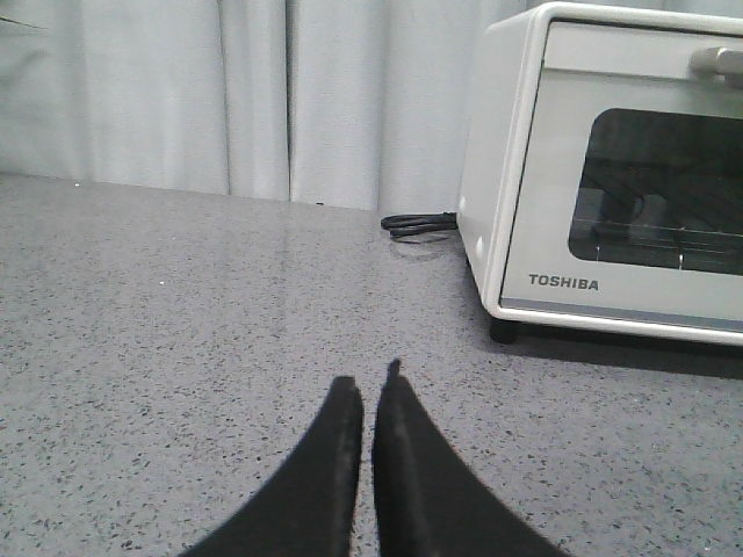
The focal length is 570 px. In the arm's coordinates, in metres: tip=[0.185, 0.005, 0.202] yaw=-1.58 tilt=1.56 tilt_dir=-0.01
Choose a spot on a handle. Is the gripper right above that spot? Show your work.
Handle: pixel (720, 60)
Spot straight below the gripper: below the picture
Offset right in the picture ≈ 0.167 m
Offset up in the picture ≈ 0.201 m
Picture right, in the arm's axes = (cos(yaw), sin(yaw)) = (cos(-1.58), sin(-1.58)) = (-0.009, -1.000)
Picture up, in the arm's axes = (-sin(yaw), cos(yaw)) = (1.000, -0.009)
Move = offset right * picture right + offset up * picture up = 0.167 * (-0.009, -1.000) + 0.201 * (1.000, -0.009) = (0.199, -0.169) m
Goal = tip + move = (0.185, 0.005) + (0.199, -0.169) = (0.384, -0.164) m
Distance to move = sqrt(0.199^2 + (-0.169)^2) = 0.261 m
Lined up (within 0.02 m)? 0.261 >= 0.02, so no
